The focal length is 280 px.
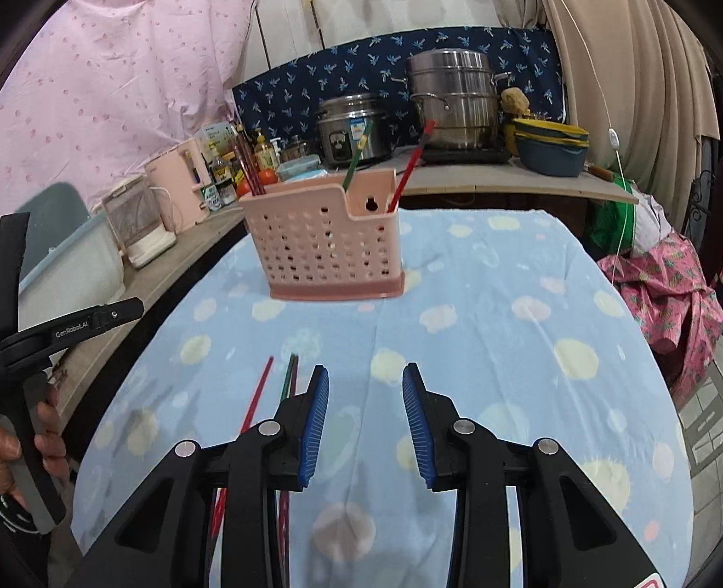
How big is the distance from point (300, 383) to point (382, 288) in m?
0.151

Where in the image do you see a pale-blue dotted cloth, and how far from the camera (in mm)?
[478,315], 293 mm

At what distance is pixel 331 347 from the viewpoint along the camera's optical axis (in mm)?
296

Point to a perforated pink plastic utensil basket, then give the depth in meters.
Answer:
(327, 237), 0.316 meters

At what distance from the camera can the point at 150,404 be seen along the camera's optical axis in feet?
0.863

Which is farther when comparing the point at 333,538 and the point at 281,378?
the point at 281,378

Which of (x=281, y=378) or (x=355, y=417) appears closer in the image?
(x=355, y=417)

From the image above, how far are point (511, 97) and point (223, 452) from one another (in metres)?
1.052

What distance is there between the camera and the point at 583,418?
0.169 m

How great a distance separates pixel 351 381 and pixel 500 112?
0.998 meters

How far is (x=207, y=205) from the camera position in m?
0.740

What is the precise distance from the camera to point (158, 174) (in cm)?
57.8

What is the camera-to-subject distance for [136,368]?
1.049ft

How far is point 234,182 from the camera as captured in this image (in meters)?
0.898

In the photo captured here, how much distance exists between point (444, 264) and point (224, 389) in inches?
12.66

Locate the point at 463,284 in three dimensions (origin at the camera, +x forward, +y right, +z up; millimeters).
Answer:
(342, 127, 12)

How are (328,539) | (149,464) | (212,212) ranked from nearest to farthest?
(328,539) → (149,464) → (212,212)

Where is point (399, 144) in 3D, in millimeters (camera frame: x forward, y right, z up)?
(1121, 165, 657)

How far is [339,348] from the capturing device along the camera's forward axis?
293 mm
